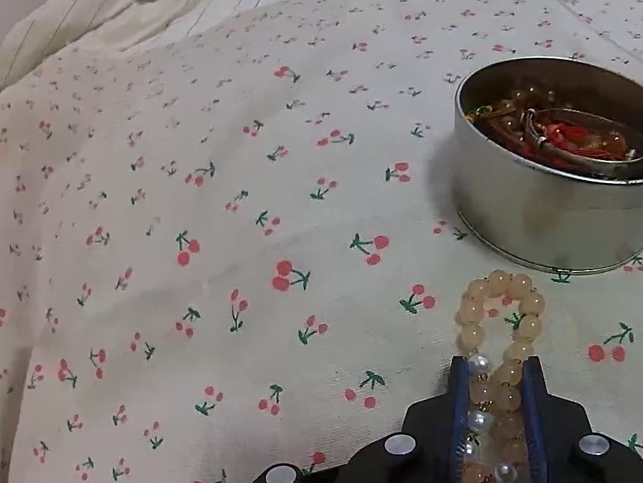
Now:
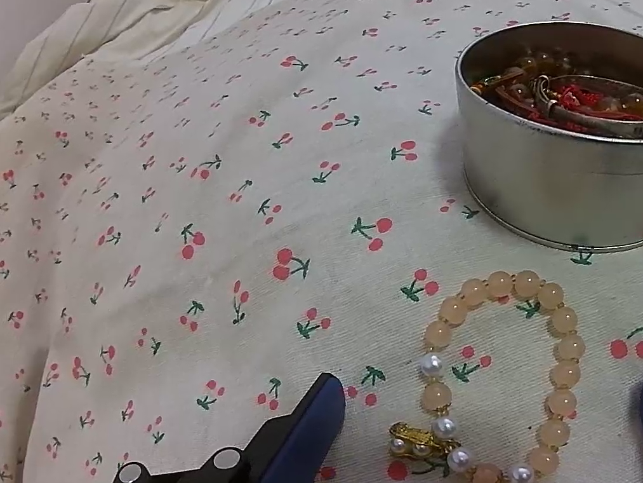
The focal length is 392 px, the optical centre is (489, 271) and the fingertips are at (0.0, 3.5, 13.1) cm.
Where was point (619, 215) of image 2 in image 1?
[595, 242]
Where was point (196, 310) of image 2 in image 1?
[192, 317]
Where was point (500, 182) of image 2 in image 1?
[489, 208]
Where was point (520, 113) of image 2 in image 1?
[511, 147]
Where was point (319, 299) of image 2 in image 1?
[319, 309]
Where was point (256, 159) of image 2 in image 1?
[251, 169]
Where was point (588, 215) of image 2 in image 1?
[569, 242]
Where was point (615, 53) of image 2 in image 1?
[597, 89]
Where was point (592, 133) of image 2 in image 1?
[577, 171]
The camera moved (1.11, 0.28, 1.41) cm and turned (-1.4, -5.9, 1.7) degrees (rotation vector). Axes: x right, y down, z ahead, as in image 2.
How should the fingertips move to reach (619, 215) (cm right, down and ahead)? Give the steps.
Same point in image 1: (595, 242)
Lens distortion: too large to triangulate
Depth by eye ≈ 12.2 cm
Right of the camera ≈ 4.2 cm
Down from the camera ≈ -1.8 cm
From the fingertips = (right, down, depth) - fingertips = (4.2, -1.8, 12.2) - (0.0, 3.5, 13.1) = (4.2, -5.3, -0.9) cm
Between the fingers? no
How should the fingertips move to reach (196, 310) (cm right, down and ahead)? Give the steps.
Same point in image 1: (192, 317)
Lens distortion: noticeable, but triangulation still works here
Corrected for the turn = (192, 317) rotated by (1.4, 5.9, -1.7) degrees = (253, 312)
Parallax in x = 253 - 196 = 57 px
Pixels from centre = 253 - 489 = -236 px
Depth = (focal length * move right - pixels from centre * move ahead) / parallax = (392 * 1.11 - (-236) * 1.41) / 57 = (435.12 - (-332.76)) / 57 = 767.88 / 57 = 13.5 cm
Right of the camera ≈ -12.7 cm
Down from the camera ≈ 1.7 cm
From the fingertips = (right, down, depth) - fingertips = (-12.7, 1.7, 13.5) - (0.0, 3.5, 13.1) = (-12.7, -1.8, 0.4) cm
Between the fingers? no
